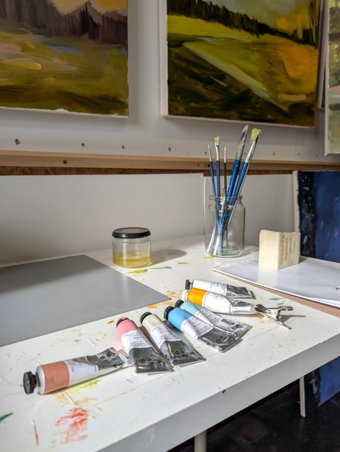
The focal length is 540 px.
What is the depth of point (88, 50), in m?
1.033
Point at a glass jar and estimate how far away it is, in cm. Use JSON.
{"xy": [225, 227], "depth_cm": 102.9}
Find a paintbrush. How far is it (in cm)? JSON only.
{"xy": [216, 204], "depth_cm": 102.9}
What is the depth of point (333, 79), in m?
1.336
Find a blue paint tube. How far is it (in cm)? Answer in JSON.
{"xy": [200, 329], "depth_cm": 70.1}
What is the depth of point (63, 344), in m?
0.680
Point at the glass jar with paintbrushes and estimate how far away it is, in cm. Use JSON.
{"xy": [228, 201], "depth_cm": 102.1}
